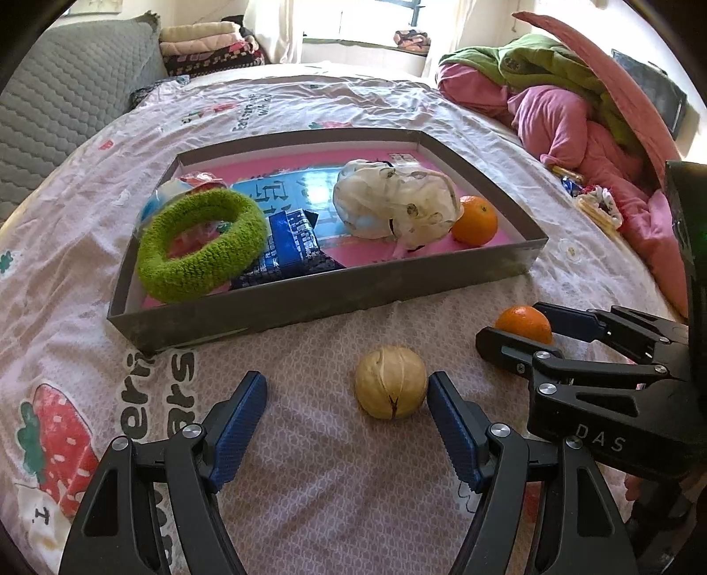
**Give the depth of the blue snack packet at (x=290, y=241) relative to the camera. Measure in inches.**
5.7 in

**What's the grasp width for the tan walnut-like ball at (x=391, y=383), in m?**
0.031 m

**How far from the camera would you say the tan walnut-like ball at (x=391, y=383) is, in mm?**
107 mm

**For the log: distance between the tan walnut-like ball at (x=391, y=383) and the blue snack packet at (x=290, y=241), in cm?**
9.1 cm

